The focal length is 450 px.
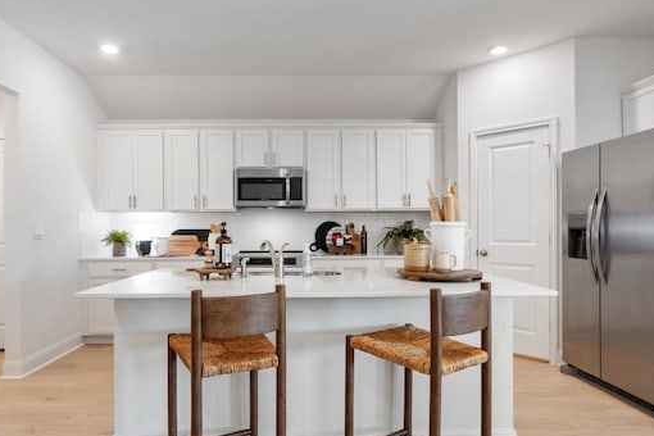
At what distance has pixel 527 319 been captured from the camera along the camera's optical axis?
392 cm

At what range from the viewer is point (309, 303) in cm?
216

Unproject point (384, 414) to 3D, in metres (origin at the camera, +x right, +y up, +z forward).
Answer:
(0.28, -0.97, 2.19)

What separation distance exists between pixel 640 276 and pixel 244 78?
12.2 ft

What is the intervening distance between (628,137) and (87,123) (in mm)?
4649

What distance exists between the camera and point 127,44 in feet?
12.0

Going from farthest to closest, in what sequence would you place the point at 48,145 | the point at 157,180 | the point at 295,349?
1. the point at 157,180
2. the point at 48,145
3. the point at 295,349

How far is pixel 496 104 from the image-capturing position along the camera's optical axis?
4.14 meters

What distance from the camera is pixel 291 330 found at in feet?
7.11

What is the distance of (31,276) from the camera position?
350 centimetres

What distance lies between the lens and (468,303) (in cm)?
161

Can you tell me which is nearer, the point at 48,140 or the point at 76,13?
the point at 76,13

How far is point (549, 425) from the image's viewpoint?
2.59 meters

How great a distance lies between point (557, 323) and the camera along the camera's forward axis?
147 inches

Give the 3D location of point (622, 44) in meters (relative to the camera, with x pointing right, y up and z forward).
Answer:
(2.42, 1.43, 3.77)

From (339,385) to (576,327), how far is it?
2.16 metres

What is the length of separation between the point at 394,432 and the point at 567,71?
127 inches

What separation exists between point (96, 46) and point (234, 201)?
1886 mm

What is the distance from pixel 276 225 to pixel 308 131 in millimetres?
1106

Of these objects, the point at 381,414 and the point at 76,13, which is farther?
the point at 76,13

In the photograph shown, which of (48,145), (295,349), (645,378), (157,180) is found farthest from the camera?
(157,180)

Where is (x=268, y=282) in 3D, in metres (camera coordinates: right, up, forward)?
(-0.30, -0.33, 2.26)
